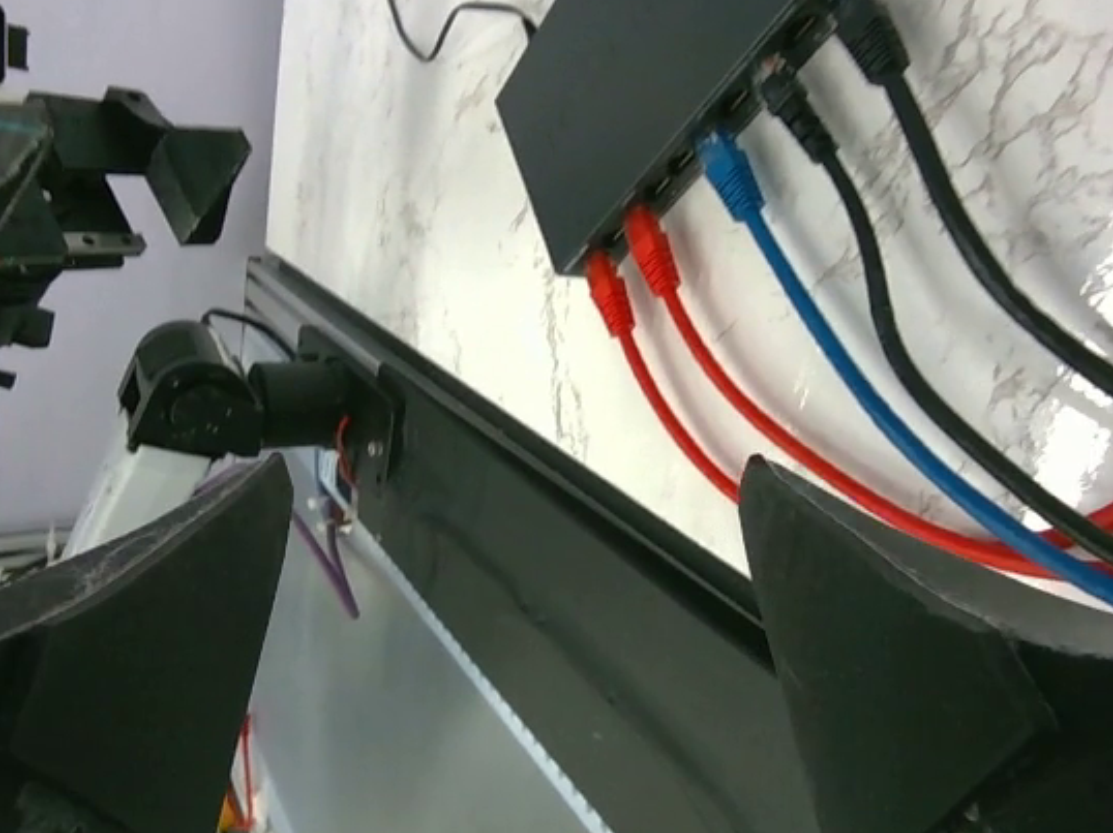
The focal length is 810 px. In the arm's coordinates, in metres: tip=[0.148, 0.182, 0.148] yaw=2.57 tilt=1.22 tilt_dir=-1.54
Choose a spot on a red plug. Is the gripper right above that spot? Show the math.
Red plug: pixel (646, 238)
Where the gripper would land: (904, 445)
Gap right in the picture ≈ -0.098 m
Gap up in the picture ≈ 0.070 m
Picture right, in the arm's axes = (cos(yaw), sin(yaw)) = (cos(2.57), sin(2.57)) = (-0.841, 0.541)
Picture up, in the arm's axes = (-sin(yaw), cos(yaw)) = (-0.541, -0.841)
Move = gap right × picture right + gap up × picture up = -0.098 × (-0.841, 0.541) + 0.070 × (-0.541, -0.841) = (0.045, -0.112) m
Goal = tip + move = (0.148, 0.182) + (0.045, -0.112) = (0.193, 0.070) m
Length of the move = √(0.045² + (-0.112)²) = 0.121 m
Lined up (within 0.02 m)? 0.121 ≥ 0.02, so no
